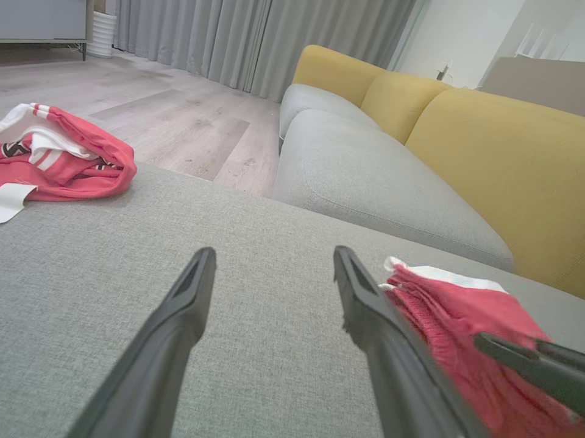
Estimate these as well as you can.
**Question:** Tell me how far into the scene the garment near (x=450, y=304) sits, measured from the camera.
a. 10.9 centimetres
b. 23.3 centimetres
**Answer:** b.

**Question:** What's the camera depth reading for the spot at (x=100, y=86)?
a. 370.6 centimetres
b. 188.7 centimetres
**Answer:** b.

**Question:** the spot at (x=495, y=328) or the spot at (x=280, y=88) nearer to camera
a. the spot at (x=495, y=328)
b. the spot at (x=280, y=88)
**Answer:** a.

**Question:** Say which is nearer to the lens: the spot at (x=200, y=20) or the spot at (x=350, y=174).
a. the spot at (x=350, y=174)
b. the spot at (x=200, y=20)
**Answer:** a.

